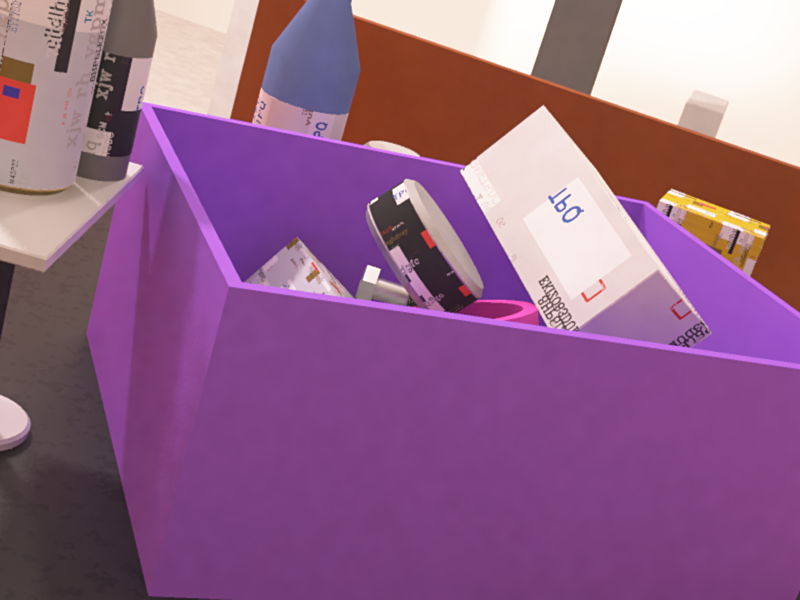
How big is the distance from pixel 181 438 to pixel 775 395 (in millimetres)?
328

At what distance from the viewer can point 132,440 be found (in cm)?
71.5

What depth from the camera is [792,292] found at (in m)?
1.44

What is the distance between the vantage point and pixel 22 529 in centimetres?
65.7

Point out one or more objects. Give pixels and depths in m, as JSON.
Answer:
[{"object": "box", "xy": [576, 240], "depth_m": 0.773}]

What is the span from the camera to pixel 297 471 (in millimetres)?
632

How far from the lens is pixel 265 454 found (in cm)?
62.2

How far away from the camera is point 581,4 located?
2.71m

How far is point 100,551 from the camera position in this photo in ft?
2.16

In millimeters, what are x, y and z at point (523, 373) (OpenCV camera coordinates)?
(63, 37, 651)

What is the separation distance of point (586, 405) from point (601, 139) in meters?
0.83

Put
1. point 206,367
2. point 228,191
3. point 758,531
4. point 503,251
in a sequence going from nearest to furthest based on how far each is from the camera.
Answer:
point 206,367, point 758,531, point 228,191, point 503,251

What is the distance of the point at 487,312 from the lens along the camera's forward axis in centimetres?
80.2

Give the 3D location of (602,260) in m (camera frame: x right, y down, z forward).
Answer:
(0.119, -0.023, 0.752)

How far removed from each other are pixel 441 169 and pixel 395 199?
0.17 m

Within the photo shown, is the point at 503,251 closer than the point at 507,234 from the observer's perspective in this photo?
No

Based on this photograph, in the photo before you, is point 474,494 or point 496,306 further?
point 496,306

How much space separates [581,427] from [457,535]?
8.8 centimetres
